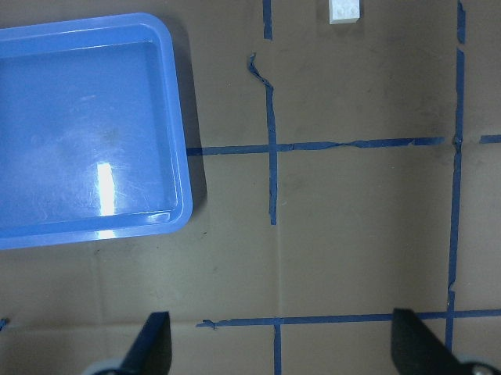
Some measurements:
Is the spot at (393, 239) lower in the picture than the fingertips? no
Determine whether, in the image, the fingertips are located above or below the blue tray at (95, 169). below
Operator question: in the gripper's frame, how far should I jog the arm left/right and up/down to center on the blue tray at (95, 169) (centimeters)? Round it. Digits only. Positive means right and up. [-22, 5]
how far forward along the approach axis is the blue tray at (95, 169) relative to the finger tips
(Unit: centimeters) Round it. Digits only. 32
